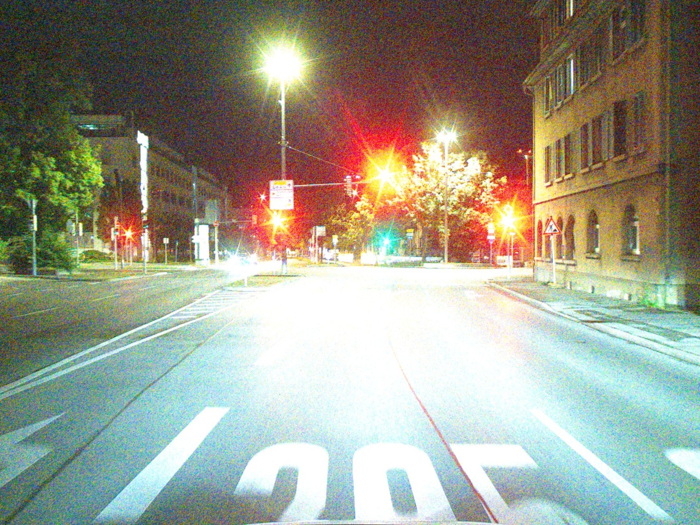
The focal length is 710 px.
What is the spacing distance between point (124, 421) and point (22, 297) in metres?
19.2

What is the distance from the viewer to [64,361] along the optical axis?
9.75 metres

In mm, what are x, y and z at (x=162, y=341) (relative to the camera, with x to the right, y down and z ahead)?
(-3221, 1293, 12142)

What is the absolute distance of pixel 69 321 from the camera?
1539cm

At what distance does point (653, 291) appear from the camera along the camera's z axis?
2060cm

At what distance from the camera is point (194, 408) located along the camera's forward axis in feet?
22.8

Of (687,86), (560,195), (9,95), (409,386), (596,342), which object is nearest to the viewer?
(409,386)

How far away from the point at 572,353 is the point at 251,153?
35421mm

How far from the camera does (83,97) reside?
45497mm

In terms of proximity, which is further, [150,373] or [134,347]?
[134,347]

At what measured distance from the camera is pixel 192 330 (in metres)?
14.2

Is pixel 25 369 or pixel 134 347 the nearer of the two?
pixel 25 369

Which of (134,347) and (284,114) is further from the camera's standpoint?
(284,114)

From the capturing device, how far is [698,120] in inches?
781

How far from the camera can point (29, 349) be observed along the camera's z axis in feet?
36.0

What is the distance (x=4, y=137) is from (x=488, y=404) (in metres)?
42.8

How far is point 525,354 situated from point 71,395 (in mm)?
6957

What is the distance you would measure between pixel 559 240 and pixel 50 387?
2737cm

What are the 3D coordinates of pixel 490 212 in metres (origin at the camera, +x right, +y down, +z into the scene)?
(15.44, -5.20, 77.83)

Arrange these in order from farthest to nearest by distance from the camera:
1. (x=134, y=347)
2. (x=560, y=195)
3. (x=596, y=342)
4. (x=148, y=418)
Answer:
1. (x=560, y=195)
2. (x=596, y=342)
3. (x=134, y=347)
4. (x=148, y=418)

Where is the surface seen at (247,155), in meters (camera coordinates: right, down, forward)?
(-6.47, -6.42, 44.55)

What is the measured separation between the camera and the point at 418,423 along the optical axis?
21.5 feet

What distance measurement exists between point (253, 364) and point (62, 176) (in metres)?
38.0
